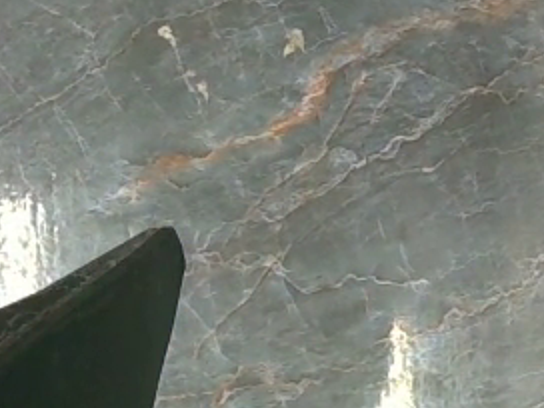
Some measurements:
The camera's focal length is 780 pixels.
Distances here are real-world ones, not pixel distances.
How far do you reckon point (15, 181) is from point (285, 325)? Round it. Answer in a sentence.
My estimate is 0.11 m.

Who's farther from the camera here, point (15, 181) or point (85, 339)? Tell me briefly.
Probably point (15, 181).

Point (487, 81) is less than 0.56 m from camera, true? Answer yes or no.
yes

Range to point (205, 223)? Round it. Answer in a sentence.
Its depth is about 0.30 m.

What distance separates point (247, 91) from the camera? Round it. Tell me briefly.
Maybe 0.30 m.

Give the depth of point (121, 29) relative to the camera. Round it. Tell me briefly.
Roughly 0.30 m.

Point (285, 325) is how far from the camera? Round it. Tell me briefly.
Roughly 0.30 m from the viewpoint.

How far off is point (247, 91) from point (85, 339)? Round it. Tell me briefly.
Looks like 0.19 m.

